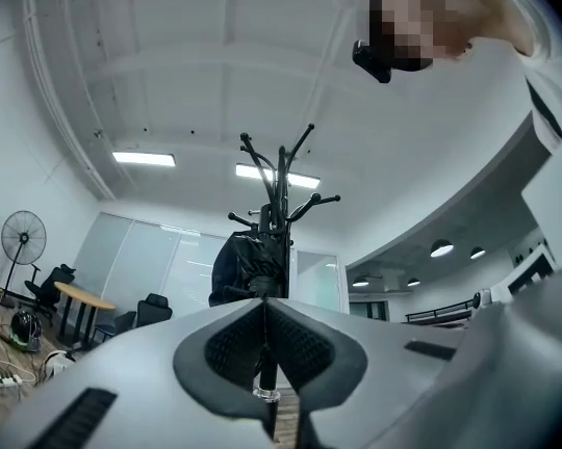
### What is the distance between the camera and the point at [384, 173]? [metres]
2.81 metres

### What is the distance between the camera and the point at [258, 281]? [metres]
0.29 metres

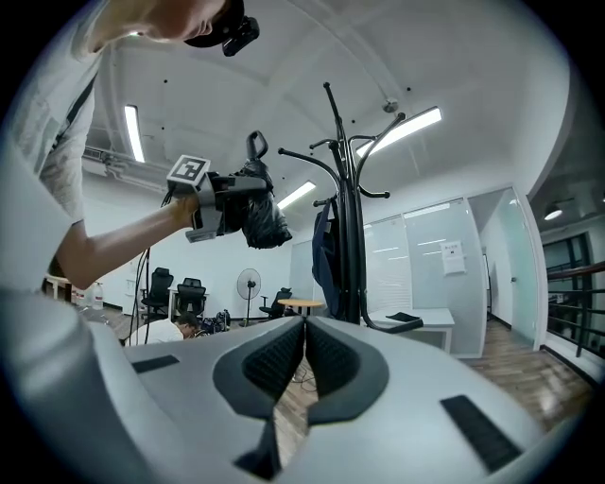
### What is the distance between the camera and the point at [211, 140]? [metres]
2.49 metres

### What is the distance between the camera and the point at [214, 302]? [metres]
3.20 metres

